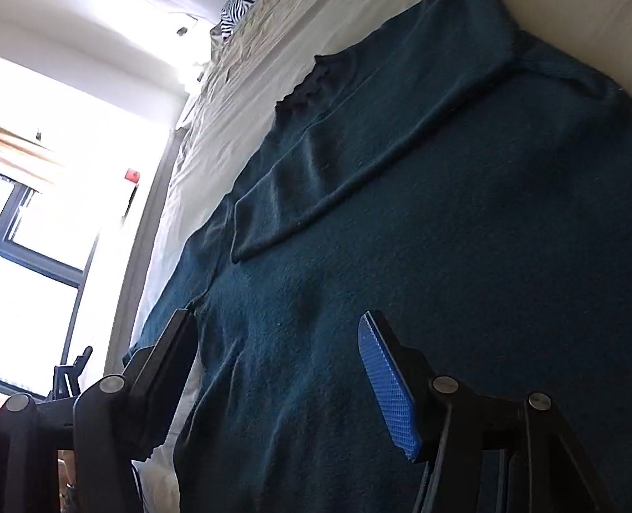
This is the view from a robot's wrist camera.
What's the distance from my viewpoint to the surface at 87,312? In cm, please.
The camera is 204.7 centimeters from the surface at 87,312.
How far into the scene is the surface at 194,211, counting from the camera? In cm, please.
61.7 centimeters.
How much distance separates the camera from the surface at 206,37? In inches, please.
The depth is 68.5 inches.
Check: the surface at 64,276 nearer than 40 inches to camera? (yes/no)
No.
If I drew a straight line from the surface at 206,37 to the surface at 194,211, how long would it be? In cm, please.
Somewhere around 175.4 centimeters.
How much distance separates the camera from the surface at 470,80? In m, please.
It's roughly 0.204 meters from the lens.
